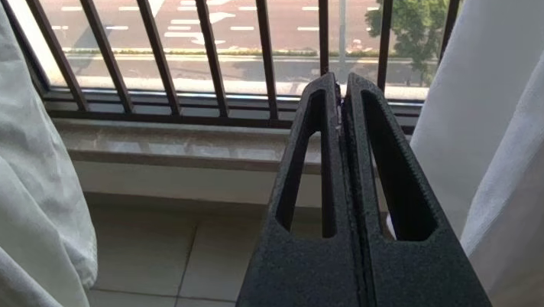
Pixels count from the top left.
<question>please estimate depth for the spot at [109, 24]</question>
<answer>1.21 meters.</answer>
<question>Tell me the distance between the camera and the spot at [297, 76].</question>
<answer>1.26 meters.</answer>
<question>Of the two, the spot at [113, 146] and the spot at [421, 60], which one is farther back?</question>
<answer>The spot at [113, 146].</answer>
